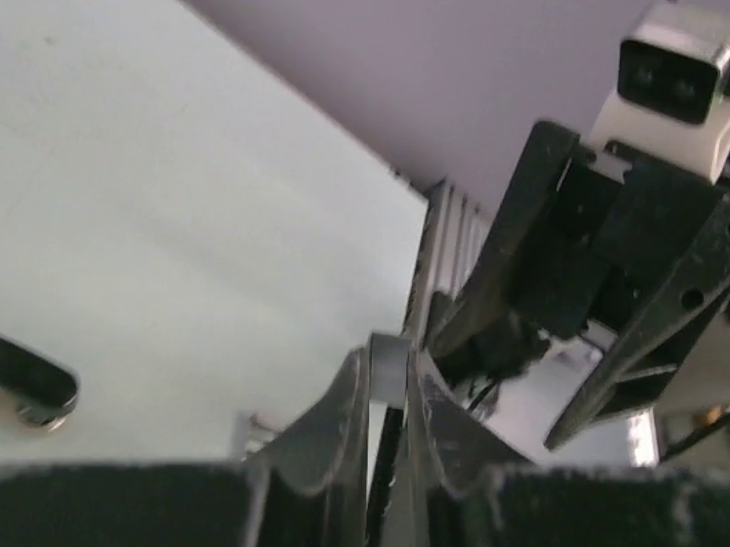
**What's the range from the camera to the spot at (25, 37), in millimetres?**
About 469 millimetres.

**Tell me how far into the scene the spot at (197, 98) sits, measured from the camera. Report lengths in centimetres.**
56.4 centimetres from the camera.

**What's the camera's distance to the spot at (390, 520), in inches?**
Depth: 20.5 inches.

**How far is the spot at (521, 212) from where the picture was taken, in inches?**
I'd say 9.6 inches.

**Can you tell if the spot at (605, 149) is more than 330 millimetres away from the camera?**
Nope

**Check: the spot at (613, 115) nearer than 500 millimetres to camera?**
Yep

